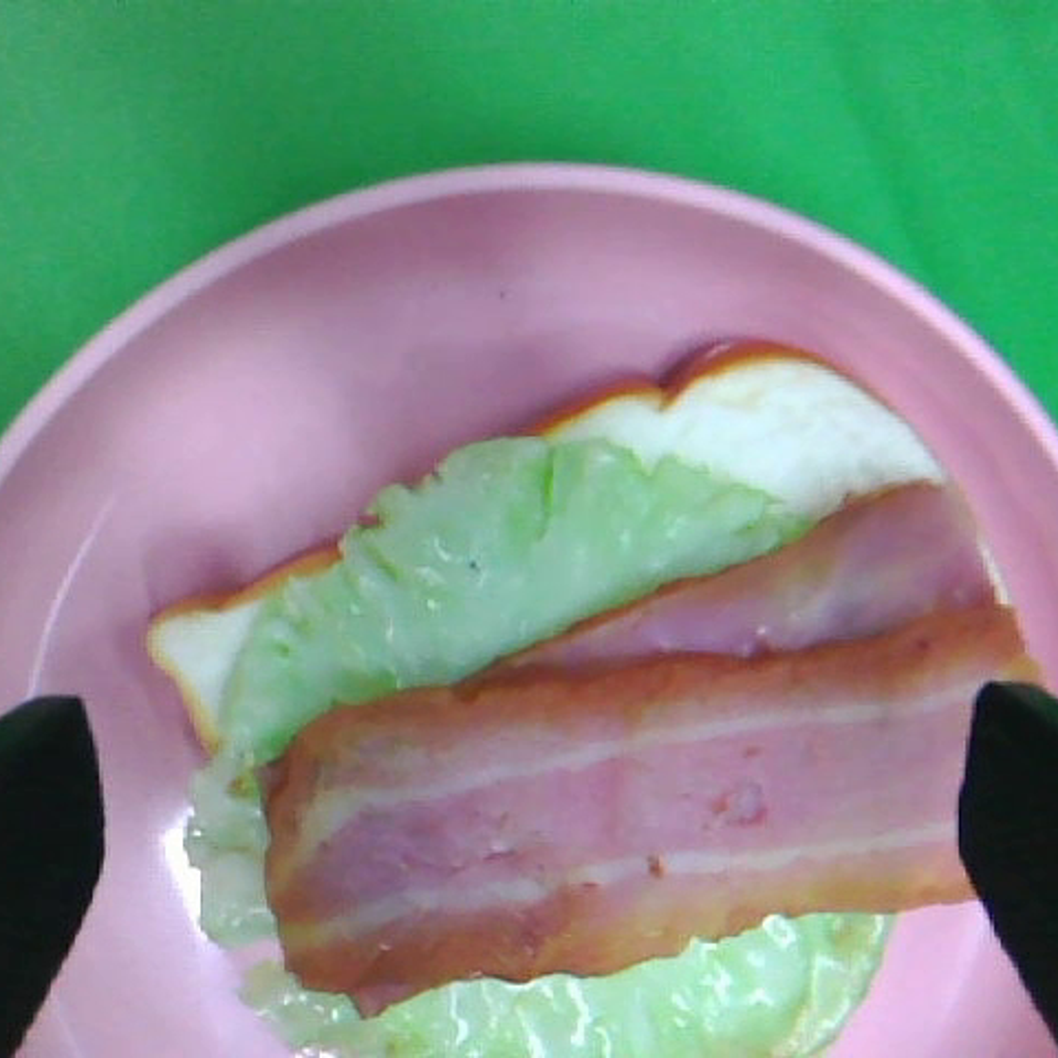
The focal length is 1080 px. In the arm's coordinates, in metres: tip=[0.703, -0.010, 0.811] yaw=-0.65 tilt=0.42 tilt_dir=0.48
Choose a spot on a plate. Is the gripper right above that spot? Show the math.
Plate: at (411, 318)
Spot straight below the gripper: (467, 690)
Offset right in the picture: about -0.008 m
Offset up in the picture: about 0.060 m
Picture right, in the arm's axes = (cos(yaw), sin(yaw)) = (cos(-0.65), sin(-0.65)) = (0.796, -0.605)
Picture up, in the arm's axes = (-sin(yaw), cos(yaw)) = (0.605, 0.796)
Move = offset right * picture right + offset up * picture up = -0.008 * (0.796, -0.605) + 0.060 * (0.605, 0.796) = (0.030, 0.053) m
Target = tip + move = (0.703, -0.010) + (0.030, 0.053) = (0.733, 0.043) m
Length of the move = sqrt(0.030^2 + 0.053^2) = 0.061 m
Lined up (within 0.02 m)? 0.061 >= 0.02, so no
